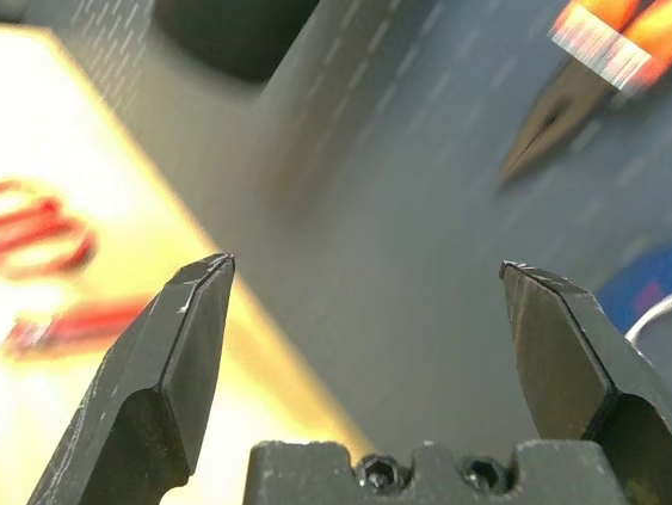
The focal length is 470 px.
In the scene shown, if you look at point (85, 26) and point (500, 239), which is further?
point (85, 26)

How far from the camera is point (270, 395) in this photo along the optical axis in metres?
0.35

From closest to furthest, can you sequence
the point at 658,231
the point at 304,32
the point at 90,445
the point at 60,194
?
the point at 90,445
the point at 658,231
the point at 304,32
the point at 60,194

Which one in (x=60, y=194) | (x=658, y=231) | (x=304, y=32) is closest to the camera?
(x=658, y=231)

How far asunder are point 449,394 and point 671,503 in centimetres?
22.5

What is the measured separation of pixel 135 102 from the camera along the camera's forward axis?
431 mm

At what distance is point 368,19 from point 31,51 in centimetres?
43.9

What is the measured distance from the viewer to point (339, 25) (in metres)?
0.28

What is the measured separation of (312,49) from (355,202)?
3.91 inches

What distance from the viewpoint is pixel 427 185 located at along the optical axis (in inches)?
10.40

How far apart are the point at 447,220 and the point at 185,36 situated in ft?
0.53

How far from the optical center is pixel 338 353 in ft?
1.11

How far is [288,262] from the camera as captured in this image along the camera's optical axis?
1.150 ft

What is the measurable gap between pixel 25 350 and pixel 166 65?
24.4 centimetres

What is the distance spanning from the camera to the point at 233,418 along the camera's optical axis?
32.2cm

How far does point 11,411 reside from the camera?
0.878 ft

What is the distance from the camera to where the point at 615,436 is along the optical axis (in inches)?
3.19

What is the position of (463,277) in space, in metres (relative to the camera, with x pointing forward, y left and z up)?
(0.263, -0.071, -0.014)

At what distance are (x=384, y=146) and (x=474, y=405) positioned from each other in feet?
0.53

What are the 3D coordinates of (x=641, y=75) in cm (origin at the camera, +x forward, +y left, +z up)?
(18.2, -11.8, 6.8)

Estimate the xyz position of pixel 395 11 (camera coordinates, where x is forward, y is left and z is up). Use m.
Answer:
(0.253, -0.032, 0.131)

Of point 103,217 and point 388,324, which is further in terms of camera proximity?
point 103,217

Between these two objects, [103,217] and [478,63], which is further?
[103,217]
